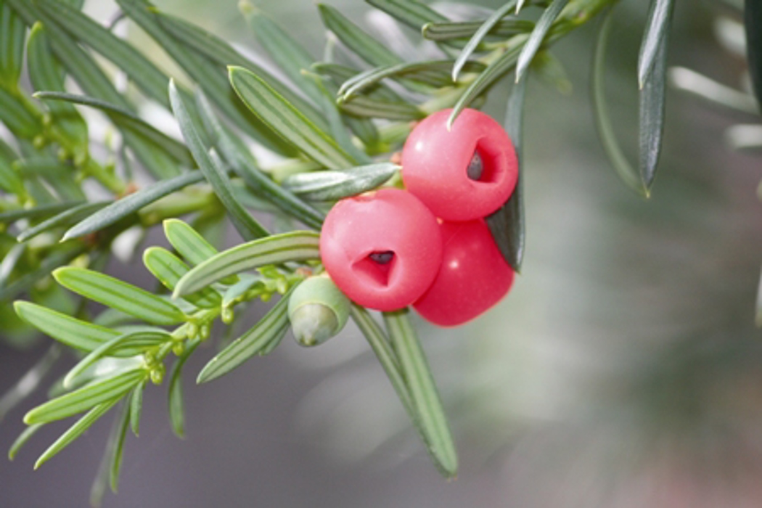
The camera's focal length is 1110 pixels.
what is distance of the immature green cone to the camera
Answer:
8.9cm.
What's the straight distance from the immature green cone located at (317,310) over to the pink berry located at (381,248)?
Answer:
0.7cm.
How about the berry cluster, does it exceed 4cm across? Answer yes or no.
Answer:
No.
